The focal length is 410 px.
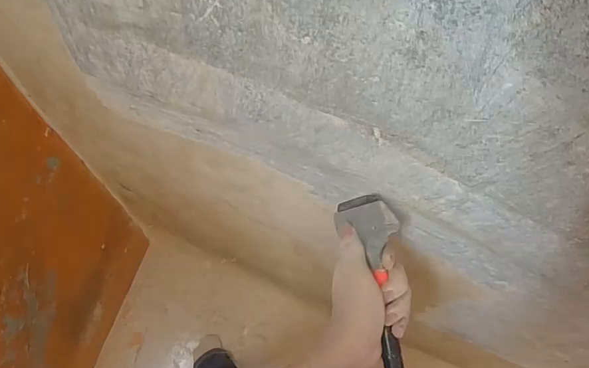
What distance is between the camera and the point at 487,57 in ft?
0.563

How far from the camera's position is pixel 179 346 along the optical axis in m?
1.280

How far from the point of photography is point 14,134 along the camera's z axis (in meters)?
0.516

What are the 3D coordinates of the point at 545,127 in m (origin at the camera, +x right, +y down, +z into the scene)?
(0.130, -0.036, 0.186)

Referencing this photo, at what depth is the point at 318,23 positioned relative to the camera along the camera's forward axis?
0.208 metres

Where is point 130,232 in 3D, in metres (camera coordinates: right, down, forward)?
(-0.505, 0.132, 1.182)

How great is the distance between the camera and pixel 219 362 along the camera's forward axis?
123.8cm

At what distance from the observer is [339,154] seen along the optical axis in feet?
1.086

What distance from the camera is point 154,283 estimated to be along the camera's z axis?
52.52 inches

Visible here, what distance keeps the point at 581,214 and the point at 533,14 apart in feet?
0.519

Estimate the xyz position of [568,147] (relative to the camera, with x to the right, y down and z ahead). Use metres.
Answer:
(0.147, -0.027, 0.187)

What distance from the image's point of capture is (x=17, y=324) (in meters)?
0.682

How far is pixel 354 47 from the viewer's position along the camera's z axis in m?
0.211
